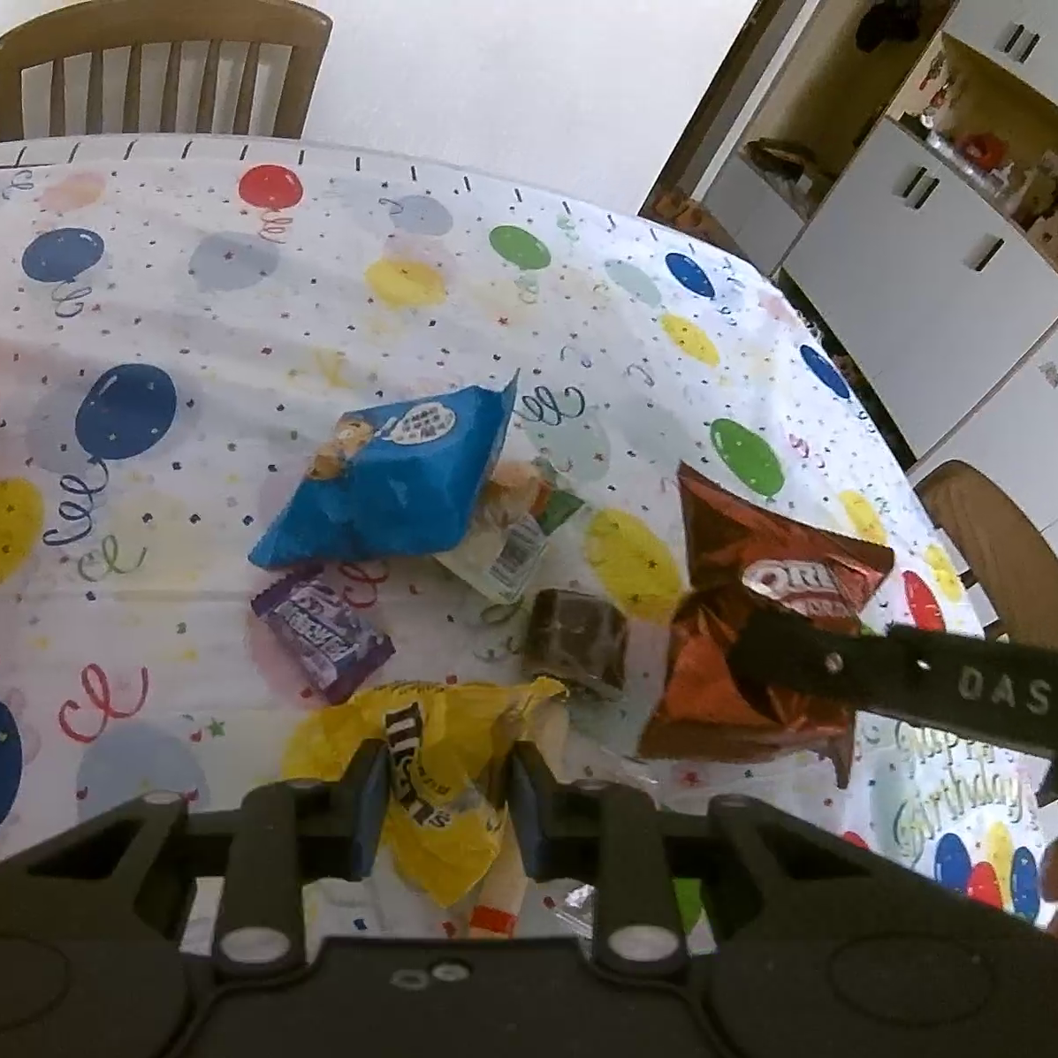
Input: If we want the purple candy pack seen at (324, 633) and the green-white packet seen at (511, 539) less likely to touch, which way should the purple candy pack seen at (324, 633) be nudged sideways in the picture, left or right?
Output: Left
Input: To make the purple candy pack seen at (324, 633) bump the green-white packet seen at (511, 539) by a sideways shove, should the shove go rightward or leftward, as the camera sees it?
Output: Rightward
